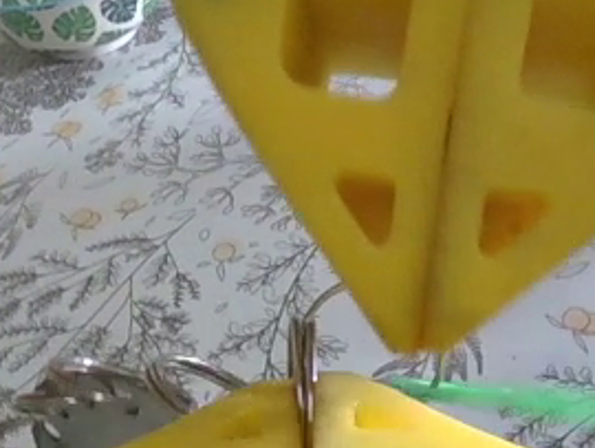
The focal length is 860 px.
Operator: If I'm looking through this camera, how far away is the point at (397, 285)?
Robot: about 7.1 cm
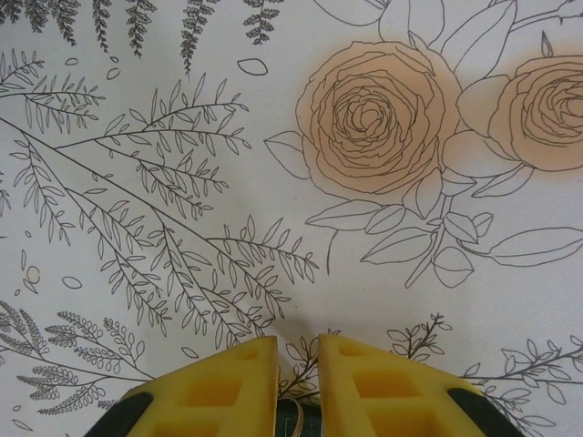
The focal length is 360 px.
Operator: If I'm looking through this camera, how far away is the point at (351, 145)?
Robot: about 9.1 cm
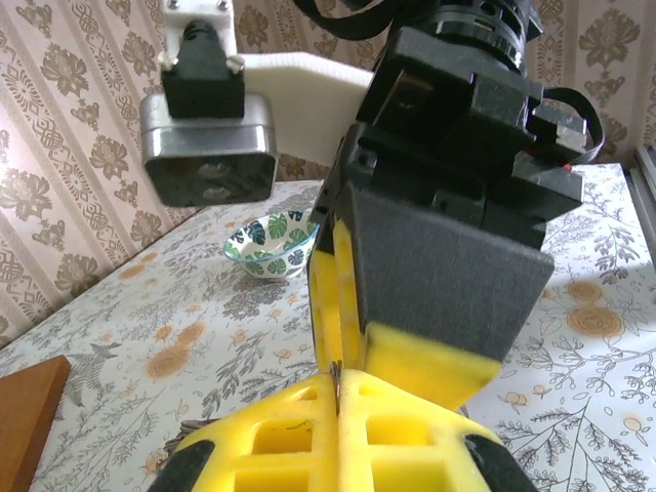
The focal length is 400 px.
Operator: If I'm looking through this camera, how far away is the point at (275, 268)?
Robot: about 46.2 cm
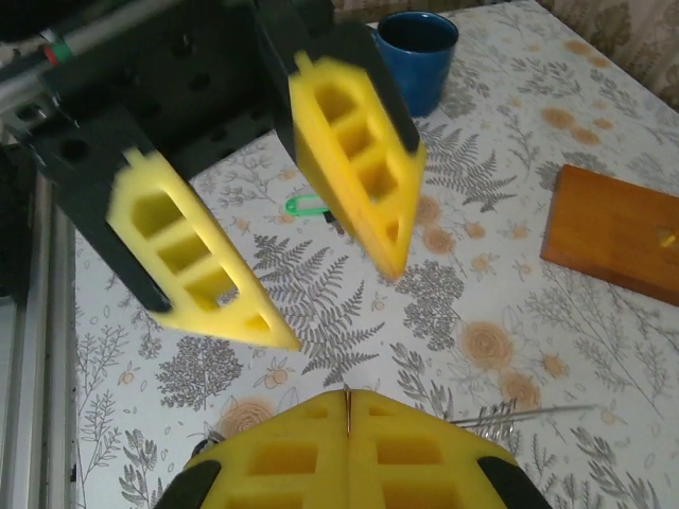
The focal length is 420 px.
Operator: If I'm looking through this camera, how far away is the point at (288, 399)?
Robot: about 30.5 cm
